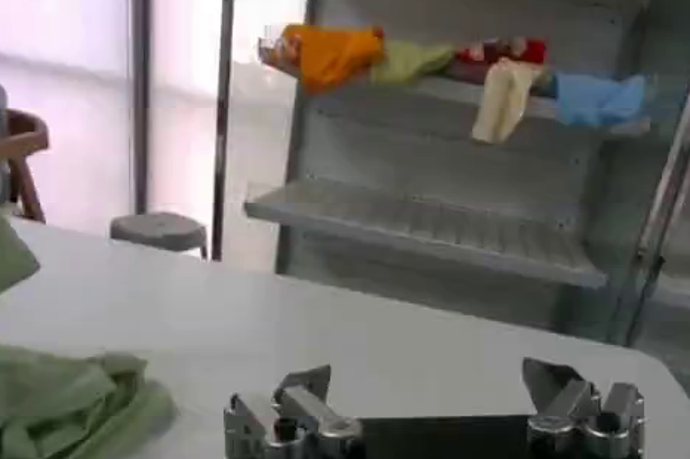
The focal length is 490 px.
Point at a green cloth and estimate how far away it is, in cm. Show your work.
Location: (410, 59)
Opposite edges: (379, 60), (443, 66)
Span in pixels = sqrt((443 - 379)^2 + (66 - 60)^2) = 64 px
Real span: about 14.4 cm
Distance from the camera = focal length * real span / span in pixels = 490 * 14.4 / 64 = 110.2 cm
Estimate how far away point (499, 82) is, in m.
1.055
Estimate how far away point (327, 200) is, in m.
1.340
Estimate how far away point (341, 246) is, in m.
1.581
